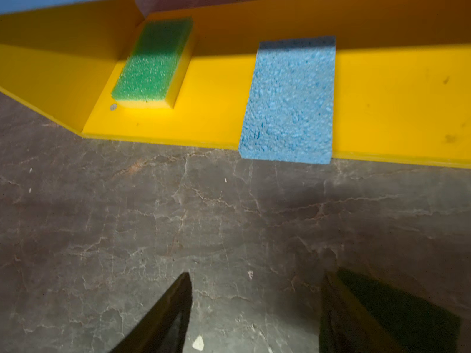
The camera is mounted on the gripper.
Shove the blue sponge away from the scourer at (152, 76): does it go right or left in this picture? right
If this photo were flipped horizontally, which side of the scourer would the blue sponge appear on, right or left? left
